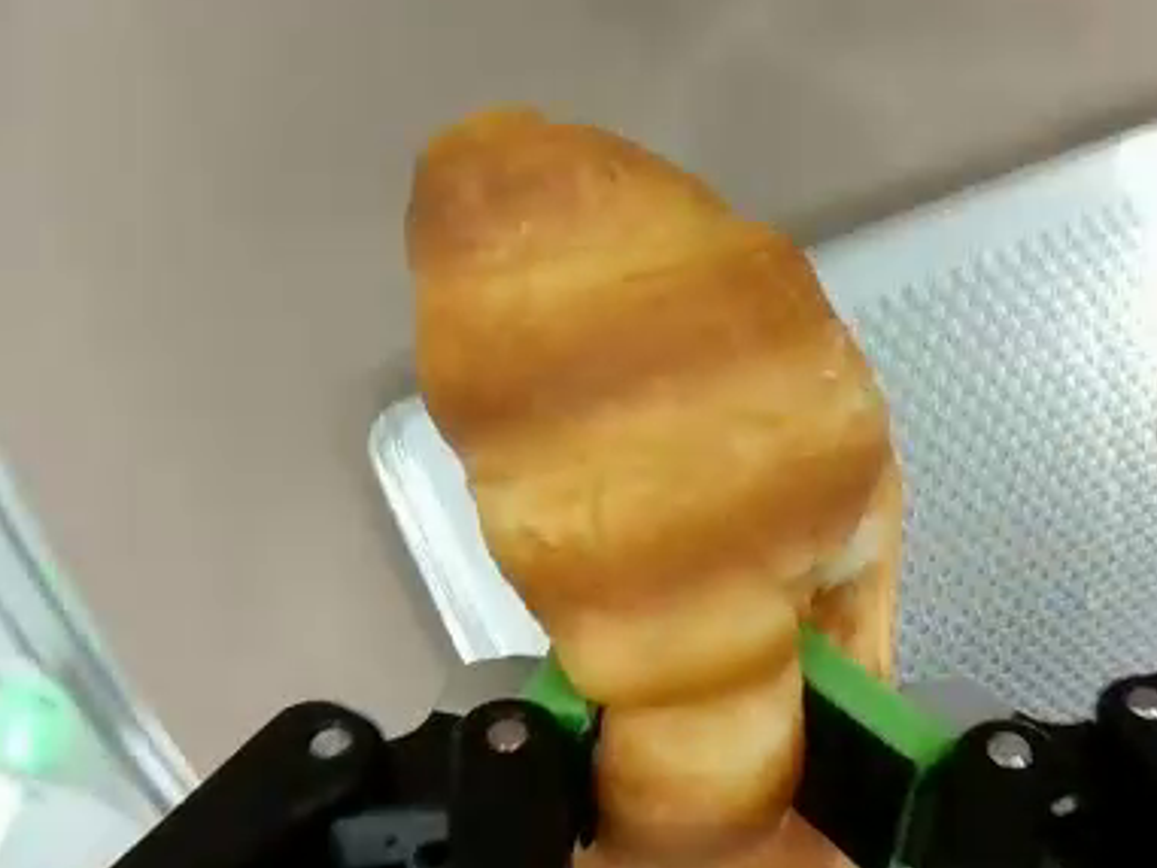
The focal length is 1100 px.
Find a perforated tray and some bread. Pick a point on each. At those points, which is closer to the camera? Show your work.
Perforated tray: pixel (1012, 308), depth: about 33.5 cm
Bread: pixel (648, 389), depth: about 10.9 cm
Comparison: 10.9 < 33.5
Closer to the camera: bread
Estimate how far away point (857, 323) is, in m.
0.325
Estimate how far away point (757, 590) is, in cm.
11.0
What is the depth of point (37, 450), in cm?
28.2
